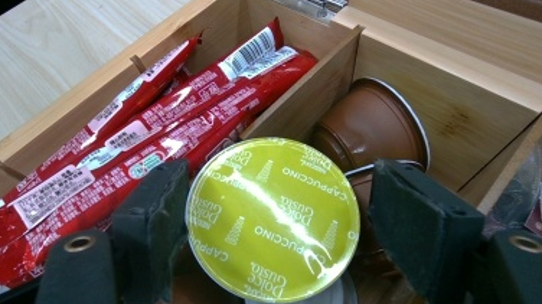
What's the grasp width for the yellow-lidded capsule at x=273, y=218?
around 4.8 cm
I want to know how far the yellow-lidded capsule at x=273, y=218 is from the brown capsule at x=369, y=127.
around 6.0 cm
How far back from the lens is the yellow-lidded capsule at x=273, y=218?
around 9.4 cm
